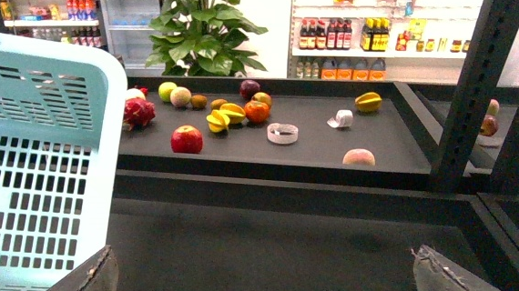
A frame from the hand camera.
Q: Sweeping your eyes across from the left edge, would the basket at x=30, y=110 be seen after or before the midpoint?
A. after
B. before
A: B
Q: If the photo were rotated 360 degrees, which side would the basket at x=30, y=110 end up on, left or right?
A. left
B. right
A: A
